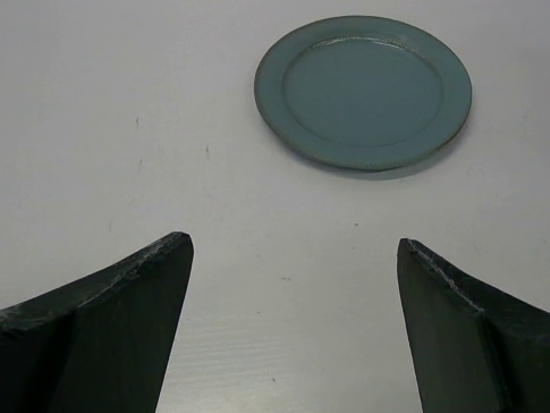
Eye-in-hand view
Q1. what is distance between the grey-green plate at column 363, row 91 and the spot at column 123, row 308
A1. Best guess: 0.397 meters.

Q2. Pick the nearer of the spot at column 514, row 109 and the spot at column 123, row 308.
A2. Looks like the spot at column 123, row 308.

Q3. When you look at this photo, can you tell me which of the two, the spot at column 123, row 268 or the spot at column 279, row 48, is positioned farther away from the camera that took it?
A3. I think the spot at column 279, row 48.

